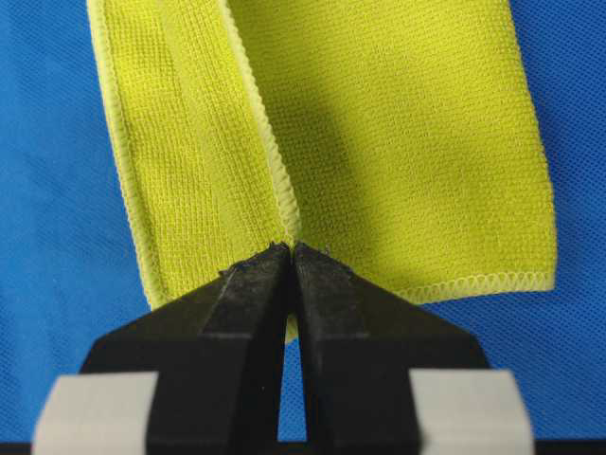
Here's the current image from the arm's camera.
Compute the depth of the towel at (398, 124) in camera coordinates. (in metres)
Approximately 0.195 metres.

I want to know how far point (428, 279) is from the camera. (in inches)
Close to 7.4 inches.

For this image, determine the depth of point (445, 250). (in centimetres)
I'd estimate 18.8 centimetres.

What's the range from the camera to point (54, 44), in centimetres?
Close to 22.5 centimetres.

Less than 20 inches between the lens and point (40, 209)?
yes

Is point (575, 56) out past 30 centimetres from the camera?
no

